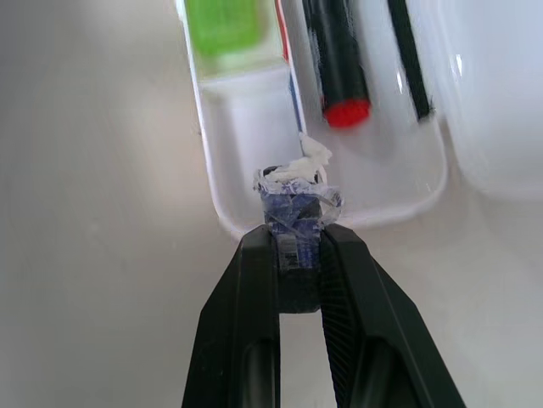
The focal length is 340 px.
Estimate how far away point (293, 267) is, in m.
0.087
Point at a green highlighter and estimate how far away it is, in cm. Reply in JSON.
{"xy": [225, 25], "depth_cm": 13.4}
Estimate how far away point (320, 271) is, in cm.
8.6
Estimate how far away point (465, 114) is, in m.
0.129
